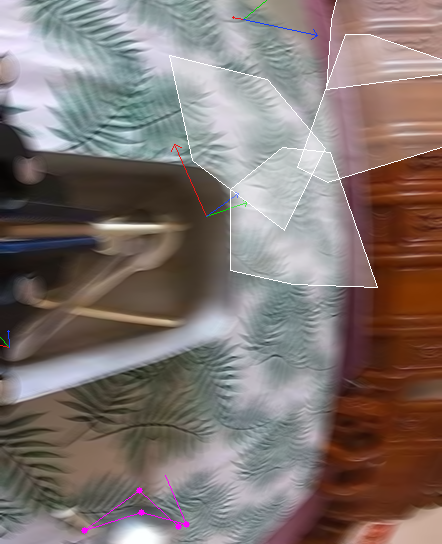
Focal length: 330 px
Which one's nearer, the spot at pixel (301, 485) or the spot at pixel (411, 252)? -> spot at pixel (301, 485)
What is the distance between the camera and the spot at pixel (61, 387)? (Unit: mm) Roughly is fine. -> 145
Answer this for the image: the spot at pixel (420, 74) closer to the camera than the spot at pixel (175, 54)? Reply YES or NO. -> NO
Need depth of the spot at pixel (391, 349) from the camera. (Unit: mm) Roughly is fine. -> 1111
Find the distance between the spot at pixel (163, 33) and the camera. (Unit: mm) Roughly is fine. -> 238
